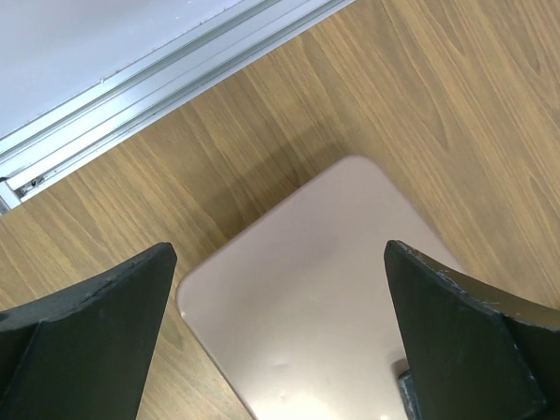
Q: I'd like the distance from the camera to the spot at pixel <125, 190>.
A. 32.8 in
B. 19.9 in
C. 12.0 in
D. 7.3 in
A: C
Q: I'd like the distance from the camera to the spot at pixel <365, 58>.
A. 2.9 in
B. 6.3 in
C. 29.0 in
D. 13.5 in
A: D
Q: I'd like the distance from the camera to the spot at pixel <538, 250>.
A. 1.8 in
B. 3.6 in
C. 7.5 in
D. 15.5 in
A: D
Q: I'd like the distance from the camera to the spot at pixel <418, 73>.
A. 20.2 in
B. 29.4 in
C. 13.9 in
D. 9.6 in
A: C
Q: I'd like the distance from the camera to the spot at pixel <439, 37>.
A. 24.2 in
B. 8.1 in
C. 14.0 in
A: C
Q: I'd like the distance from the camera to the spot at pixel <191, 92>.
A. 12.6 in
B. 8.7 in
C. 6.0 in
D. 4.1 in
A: A
